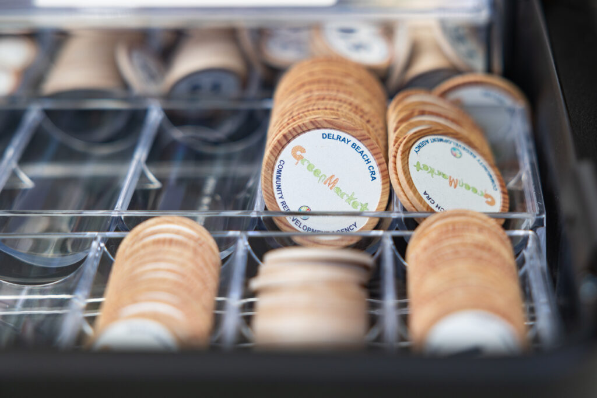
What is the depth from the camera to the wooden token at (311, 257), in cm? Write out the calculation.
Edges: (265, 254), (373, 258)
Physical span across the view ~ 3.0 cm
Span in pixels = sqrt((373 - 265)**2 + (258 - 254)**2) = 108 px
Focal length ~ 1660 px
Distance from the camera = focal length * physical span / span in pixels = 1660 * 3.0 / 108 = 46.1 cm
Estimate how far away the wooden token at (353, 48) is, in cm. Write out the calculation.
Edges: (314, 31), (391, 60)
Physical span across the view ~ 2.8 cm
Span in pixels = sqrt((391 - 314)**2 + (60 - 31)**2) = 82 px
Distance from the camera = focal length * physical span / span in pixels = 1660 * 2.8 / 82 = 56.7 cm
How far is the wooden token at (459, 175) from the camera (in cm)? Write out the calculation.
Edges: (396, 194), (508, 194)
Physical span across the view ~ 3.4 cm
Span in pixels = 508 - 396 = 112 px
Distance from the camera = focal length * physical span / span in pixels = 1660 * 3.4 / 112 = 50.4 cm
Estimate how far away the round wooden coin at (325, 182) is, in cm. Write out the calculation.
Edges: (325, 117), (325, 246)
Physical span across the view ~ 3.9 cm
Span in pixels = 246 - 117 = 129 px
Distance from the camera = focal length * physical span / span in pixels = 1660 * 3.9 / 129 = 50.2 cm
